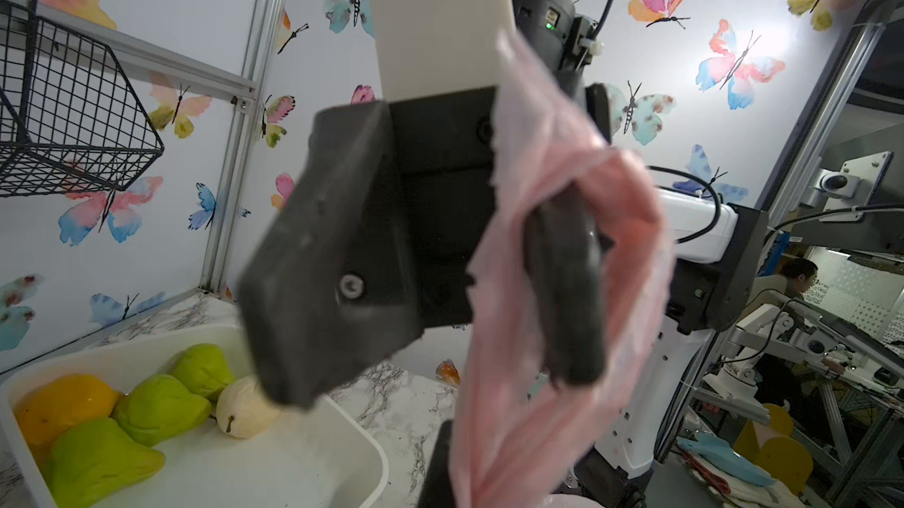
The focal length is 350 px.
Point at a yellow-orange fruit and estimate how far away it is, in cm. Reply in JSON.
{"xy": [63, 405], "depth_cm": 34.9}
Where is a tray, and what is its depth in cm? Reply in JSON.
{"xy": [363, 435], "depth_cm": 43.2}
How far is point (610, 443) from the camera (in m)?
0.444
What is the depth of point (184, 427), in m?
0.409
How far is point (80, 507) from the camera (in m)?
0.313
